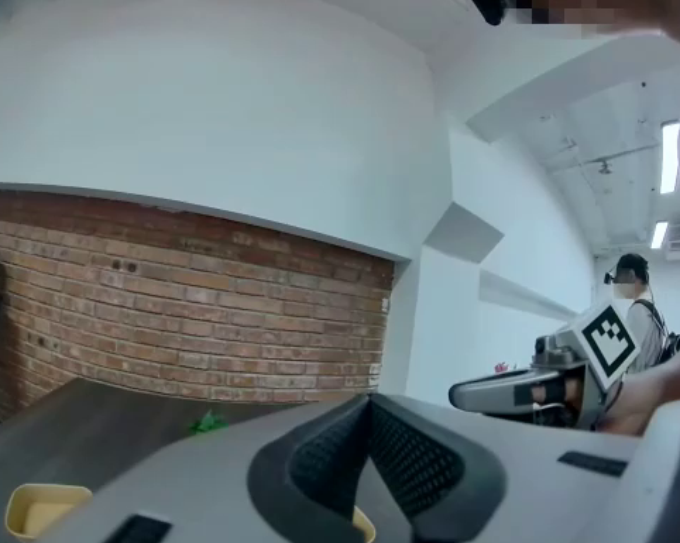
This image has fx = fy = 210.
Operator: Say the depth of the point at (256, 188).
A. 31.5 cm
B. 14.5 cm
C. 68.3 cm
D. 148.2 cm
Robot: C. 68.3 cm
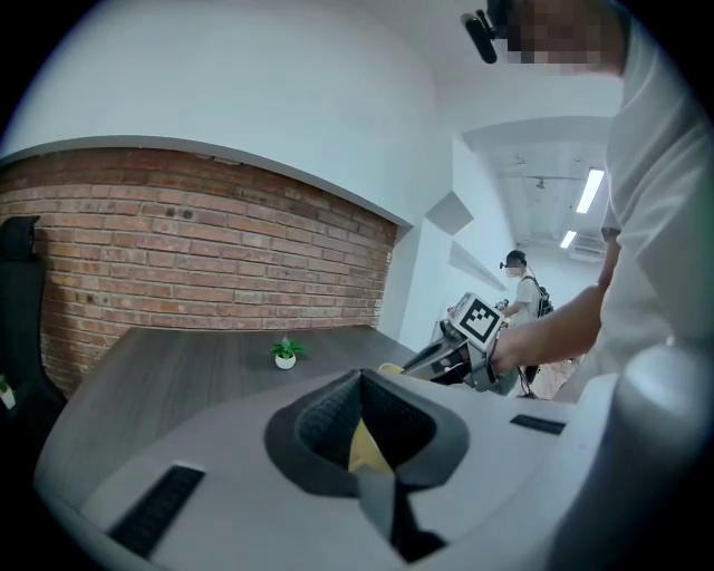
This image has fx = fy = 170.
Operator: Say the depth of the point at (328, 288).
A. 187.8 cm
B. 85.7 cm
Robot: B. 85.7 cm
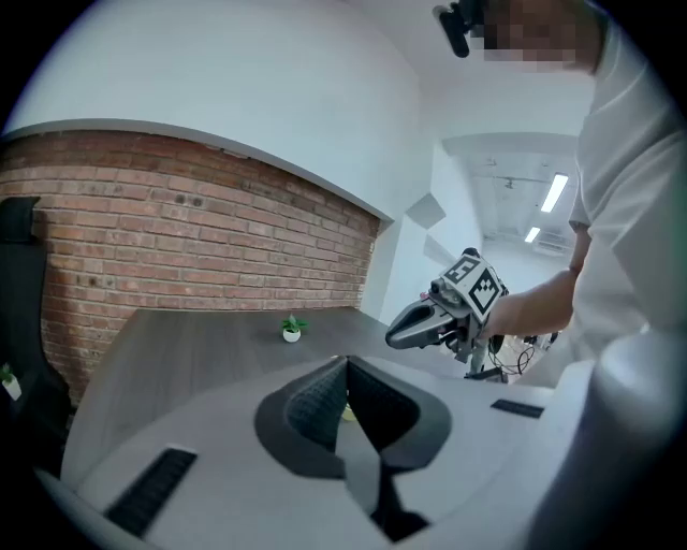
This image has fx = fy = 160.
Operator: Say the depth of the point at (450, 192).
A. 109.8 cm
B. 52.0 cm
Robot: A. 109.8 cm
